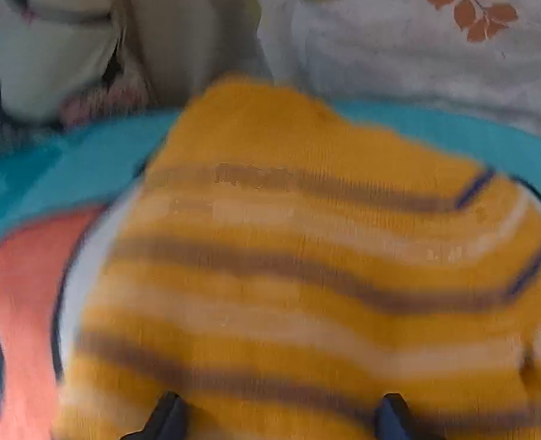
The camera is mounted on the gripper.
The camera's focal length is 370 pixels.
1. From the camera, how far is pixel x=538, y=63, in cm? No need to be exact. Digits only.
22
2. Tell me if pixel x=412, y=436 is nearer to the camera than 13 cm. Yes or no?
Yes
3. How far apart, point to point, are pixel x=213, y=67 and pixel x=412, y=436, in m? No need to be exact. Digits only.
0.36
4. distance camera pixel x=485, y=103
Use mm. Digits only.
268
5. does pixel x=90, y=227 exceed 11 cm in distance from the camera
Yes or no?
Yes
